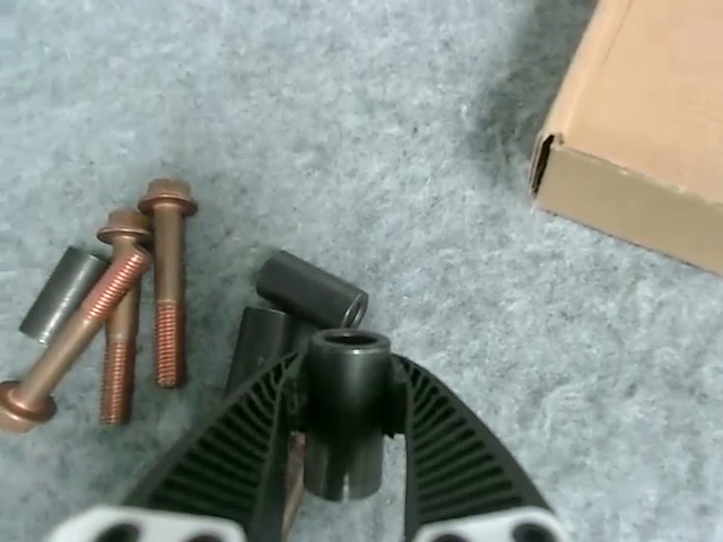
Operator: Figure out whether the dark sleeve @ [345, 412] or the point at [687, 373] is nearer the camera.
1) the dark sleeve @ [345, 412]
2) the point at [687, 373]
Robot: 1
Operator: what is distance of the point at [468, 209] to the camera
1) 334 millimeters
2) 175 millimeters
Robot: 2
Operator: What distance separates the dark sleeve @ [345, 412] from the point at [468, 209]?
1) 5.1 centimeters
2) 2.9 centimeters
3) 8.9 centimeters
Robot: 3
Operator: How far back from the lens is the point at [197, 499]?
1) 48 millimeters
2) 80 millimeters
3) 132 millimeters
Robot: 2
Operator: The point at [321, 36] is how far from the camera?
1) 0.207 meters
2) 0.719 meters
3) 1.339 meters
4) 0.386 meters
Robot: 1
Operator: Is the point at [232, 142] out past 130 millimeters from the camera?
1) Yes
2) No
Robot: 1
